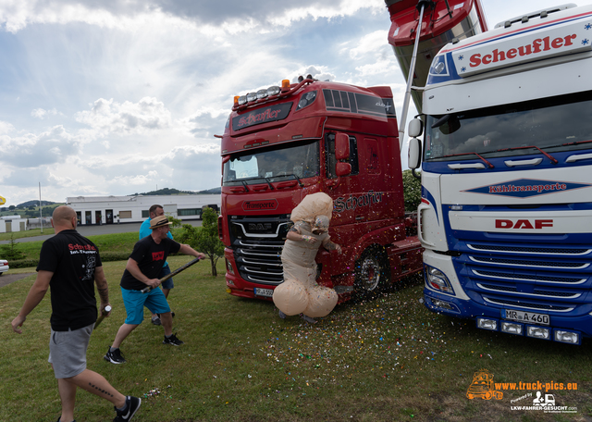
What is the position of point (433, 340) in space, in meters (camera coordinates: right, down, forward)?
(1.82, 1.71, 4.89)

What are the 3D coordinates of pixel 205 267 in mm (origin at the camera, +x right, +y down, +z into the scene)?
(-3580, 2258, 14680)

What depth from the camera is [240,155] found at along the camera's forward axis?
22.8 feet

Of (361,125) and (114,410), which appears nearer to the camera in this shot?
(114,410)

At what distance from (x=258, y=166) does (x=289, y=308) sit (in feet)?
8.54

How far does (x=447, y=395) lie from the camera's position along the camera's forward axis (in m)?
3.63

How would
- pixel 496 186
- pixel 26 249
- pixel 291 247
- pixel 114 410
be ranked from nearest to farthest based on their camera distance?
1. pixel 114 410
2. pixel 496 186
3. pixel 291 247
4. pixel 26 249

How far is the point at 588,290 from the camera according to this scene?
151 inches

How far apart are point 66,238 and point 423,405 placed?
142 inches

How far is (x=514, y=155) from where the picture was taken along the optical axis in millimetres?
4262

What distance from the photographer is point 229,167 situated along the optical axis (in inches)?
279

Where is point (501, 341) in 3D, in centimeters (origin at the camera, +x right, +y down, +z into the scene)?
(266, 169, 478)

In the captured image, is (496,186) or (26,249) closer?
(496,186)

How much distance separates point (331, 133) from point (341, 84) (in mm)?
1086

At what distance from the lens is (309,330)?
5.45 meters

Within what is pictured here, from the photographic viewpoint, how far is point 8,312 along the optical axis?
766 cm

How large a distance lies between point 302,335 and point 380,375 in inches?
59.1

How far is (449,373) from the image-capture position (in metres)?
4.02

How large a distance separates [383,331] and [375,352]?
64cm

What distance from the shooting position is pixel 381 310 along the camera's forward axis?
608 cm

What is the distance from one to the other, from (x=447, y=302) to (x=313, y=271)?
1876mm

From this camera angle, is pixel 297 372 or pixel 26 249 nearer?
pixel 297 372

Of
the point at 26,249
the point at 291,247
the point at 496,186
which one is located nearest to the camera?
the point at 496,186
